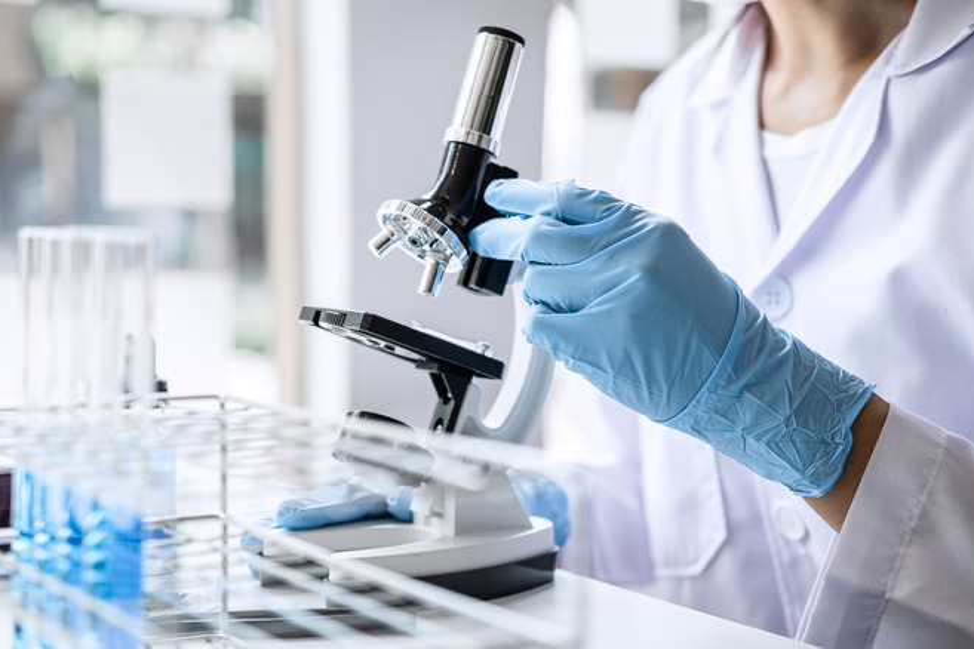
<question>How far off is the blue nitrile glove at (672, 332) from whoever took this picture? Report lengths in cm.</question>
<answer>68.0 cm</answer>
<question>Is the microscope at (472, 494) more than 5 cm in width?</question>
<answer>yes</answer>
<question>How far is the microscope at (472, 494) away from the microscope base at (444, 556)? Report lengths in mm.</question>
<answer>32 mm</answer>
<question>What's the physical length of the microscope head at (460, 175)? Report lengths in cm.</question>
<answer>12.4 cm</answer>
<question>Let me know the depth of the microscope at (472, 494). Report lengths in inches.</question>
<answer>26.0 in</answer>
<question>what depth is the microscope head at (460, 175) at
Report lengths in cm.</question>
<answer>67.9 cm</answer>
